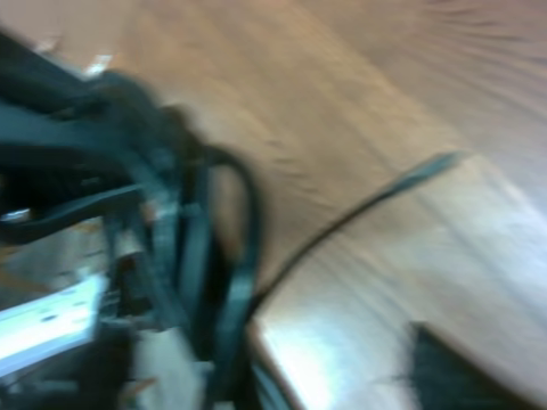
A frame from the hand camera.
What's the distance to pixel 300,306 from the camera position in cm? Format: JSON Answer: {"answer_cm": 48.9}
what is distance of pixel 529,314 to the camera
(in cm) Format: JSON Answer: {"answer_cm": 36.3}
Need depth of pixel 301,141 from the camera. (in cm) Format: JSON Answer: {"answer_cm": 52.0}
